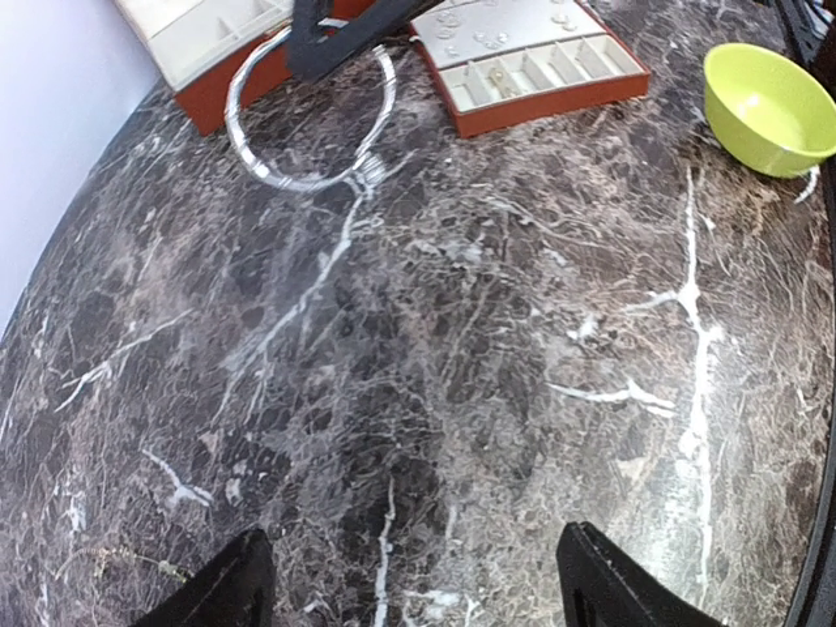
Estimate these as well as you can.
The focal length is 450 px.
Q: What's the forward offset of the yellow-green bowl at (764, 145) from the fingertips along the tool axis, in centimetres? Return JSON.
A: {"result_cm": 16.7}
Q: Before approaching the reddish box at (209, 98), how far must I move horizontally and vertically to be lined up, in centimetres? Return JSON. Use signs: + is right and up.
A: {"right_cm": -18.3, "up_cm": 12.5}
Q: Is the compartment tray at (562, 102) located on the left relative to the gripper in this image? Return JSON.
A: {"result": false}
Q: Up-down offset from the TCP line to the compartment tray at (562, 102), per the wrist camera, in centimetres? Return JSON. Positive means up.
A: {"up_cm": 11.1}
